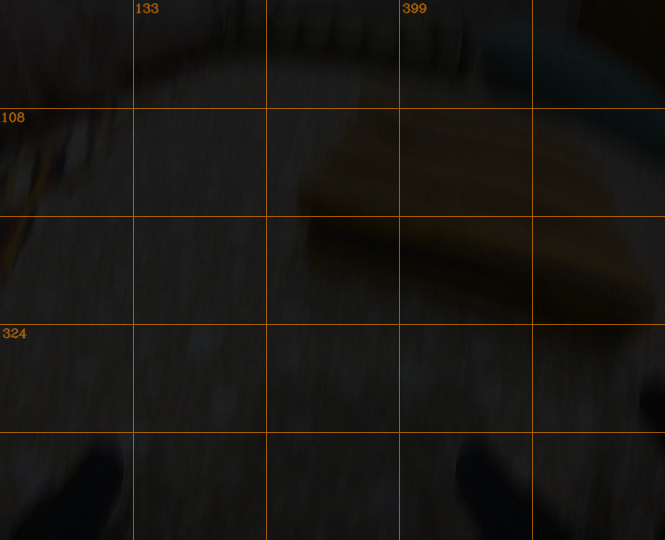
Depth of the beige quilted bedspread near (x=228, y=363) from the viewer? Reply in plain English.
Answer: I'd estimate 15.7 cm.
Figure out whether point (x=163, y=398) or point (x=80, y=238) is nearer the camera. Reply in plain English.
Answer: Looks like point (x=163, y=398).
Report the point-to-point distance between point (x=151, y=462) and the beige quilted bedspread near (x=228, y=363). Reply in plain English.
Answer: I get 5.4 cm.
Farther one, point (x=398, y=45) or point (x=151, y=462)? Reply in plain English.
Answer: Point (x=398, y=45) is more distant.
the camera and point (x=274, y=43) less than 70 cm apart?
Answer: yes
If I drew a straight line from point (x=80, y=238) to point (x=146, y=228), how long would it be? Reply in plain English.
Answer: That's roughly 4.5 cm.
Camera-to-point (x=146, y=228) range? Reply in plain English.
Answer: 22.3 cm from the camera.
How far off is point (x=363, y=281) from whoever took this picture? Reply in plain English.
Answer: Looks like 20.7 cm.
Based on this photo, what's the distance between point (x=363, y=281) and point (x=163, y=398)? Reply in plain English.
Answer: Approximately 11.6 cm.
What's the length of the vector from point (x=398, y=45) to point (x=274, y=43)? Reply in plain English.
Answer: Roughly 19.7 cm.
